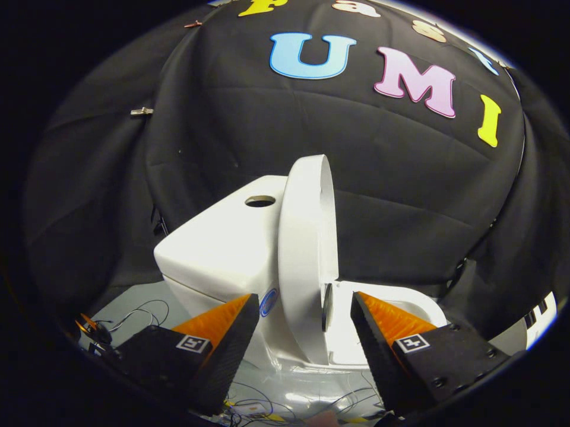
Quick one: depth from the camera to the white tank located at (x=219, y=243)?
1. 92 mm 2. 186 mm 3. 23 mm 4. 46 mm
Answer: 2
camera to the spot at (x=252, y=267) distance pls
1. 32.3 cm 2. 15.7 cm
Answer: 2
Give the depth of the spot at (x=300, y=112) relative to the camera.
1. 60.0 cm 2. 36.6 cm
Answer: 1
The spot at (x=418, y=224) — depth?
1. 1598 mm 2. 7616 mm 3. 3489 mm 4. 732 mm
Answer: 4
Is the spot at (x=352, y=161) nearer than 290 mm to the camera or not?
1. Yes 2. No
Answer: 2
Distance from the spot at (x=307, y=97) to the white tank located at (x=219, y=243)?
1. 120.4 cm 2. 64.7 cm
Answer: 2
